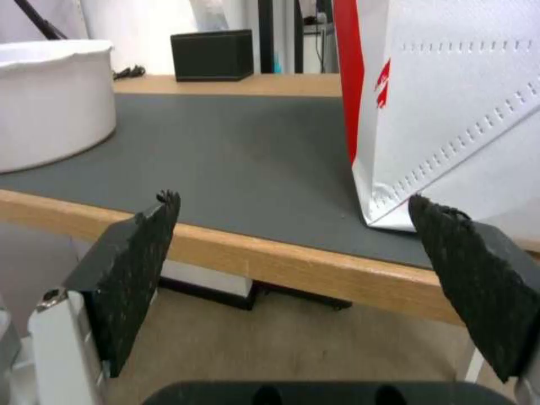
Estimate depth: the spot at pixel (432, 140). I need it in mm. 190 mm
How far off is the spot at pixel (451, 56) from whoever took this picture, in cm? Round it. 17 cm
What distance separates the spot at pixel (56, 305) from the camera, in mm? 66 mm
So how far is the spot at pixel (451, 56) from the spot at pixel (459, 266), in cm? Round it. 13 cm
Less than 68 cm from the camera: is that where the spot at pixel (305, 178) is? yes
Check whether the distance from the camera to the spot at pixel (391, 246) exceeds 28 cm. no
